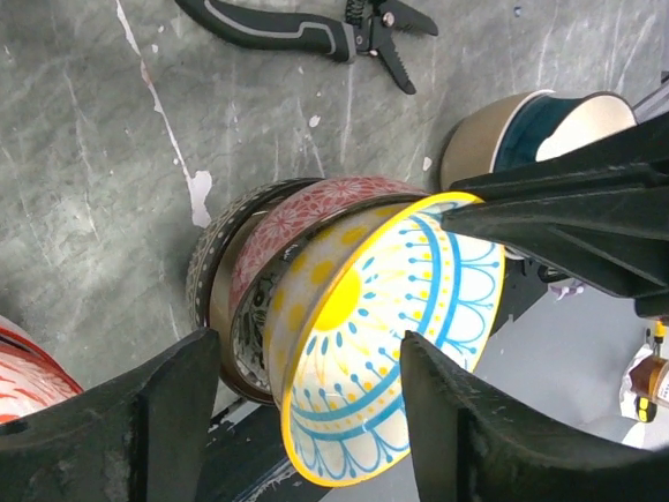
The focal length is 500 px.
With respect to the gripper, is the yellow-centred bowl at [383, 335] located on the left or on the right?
Right, that's it.
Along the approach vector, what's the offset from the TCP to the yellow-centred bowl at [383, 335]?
5.0 centimeters from the fingertips.
